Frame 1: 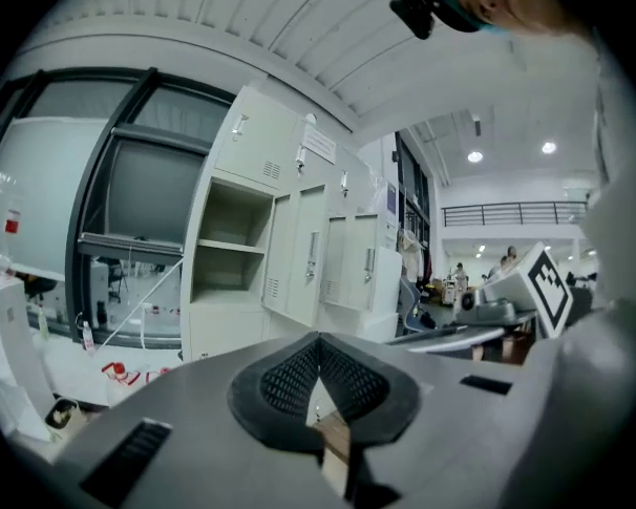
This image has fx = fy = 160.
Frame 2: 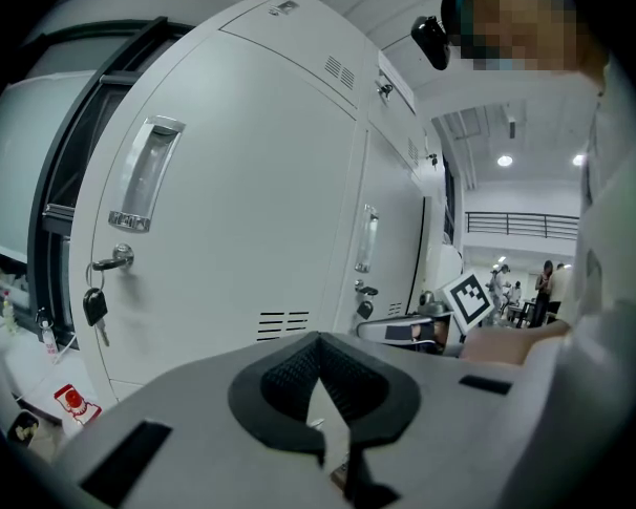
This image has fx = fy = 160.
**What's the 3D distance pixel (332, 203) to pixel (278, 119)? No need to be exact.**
Roughly 13 centimetres.

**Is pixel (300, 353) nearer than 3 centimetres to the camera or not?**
No.

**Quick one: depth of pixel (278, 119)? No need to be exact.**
The depth is 15 centimetres.

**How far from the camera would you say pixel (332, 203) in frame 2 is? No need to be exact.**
21 centimetres or so.

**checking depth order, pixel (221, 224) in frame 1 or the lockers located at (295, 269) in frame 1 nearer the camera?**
The lockers located at (295, 269) in frame 1, it seems.

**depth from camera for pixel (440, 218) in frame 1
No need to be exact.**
I'd estimate 513 centimetres.

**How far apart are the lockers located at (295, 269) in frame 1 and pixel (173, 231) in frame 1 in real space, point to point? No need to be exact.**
Just about 107 centimetres.

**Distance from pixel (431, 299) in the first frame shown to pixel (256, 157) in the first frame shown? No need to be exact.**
That's roughly 540 centimetres.

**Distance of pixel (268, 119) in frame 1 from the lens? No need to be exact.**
Approximately 56 centimetres.

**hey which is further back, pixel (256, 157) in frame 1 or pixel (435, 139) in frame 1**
Pixel (435, 139) in frame 1 is further away.

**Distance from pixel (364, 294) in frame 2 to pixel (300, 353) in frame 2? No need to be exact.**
They're about 22 centimetres apart.

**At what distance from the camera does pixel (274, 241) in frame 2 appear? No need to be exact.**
17 centimetres.

